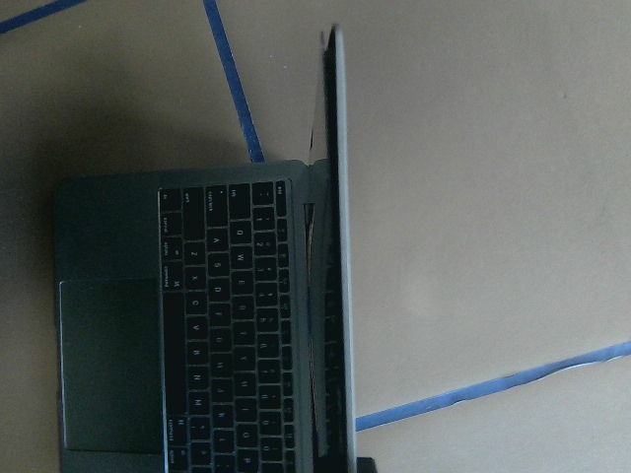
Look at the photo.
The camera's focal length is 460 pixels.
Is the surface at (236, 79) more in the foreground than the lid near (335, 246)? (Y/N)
N.
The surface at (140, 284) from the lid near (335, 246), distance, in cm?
24.5
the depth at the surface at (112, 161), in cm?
37.6
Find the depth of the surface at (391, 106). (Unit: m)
0.360
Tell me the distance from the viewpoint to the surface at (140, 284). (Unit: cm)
35.3
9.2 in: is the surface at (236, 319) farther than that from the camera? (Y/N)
Y.
